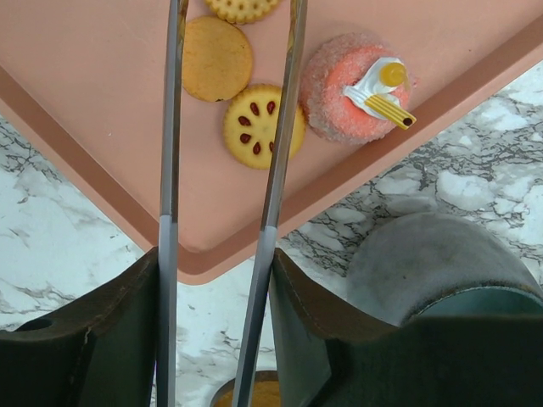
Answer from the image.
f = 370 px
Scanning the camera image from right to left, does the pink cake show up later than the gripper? no
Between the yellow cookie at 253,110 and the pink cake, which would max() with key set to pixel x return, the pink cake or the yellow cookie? the pink cake
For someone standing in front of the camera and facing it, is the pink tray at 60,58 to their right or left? right
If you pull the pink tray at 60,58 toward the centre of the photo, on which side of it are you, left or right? right
